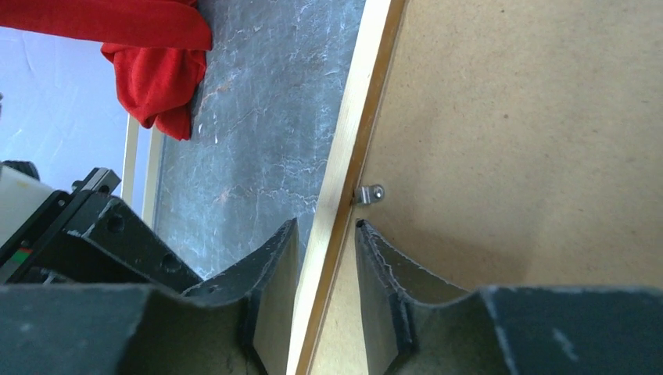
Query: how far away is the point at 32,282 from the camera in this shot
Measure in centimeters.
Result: 12.2
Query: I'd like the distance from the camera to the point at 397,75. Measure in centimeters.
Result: 14.0
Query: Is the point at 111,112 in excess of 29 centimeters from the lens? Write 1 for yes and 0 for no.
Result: 1
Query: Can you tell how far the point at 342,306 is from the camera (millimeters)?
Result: 165
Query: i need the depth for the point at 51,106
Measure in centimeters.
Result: 44.8
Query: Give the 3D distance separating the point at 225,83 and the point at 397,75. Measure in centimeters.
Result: 21.1
